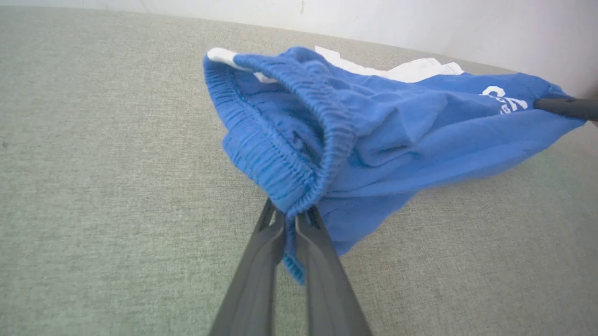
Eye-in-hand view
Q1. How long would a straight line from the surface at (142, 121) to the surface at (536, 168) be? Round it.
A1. 34 centimetres.

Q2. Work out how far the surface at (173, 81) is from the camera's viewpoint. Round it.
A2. 19 centimetres.

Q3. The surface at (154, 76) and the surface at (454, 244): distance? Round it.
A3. 27 centimetres.

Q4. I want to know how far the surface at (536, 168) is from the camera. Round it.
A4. 21 centimetres.

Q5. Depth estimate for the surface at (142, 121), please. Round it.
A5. 16 centimetres.

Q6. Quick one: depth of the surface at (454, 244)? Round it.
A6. 16 centimetres.

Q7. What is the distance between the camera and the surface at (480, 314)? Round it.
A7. 13 centimetres.

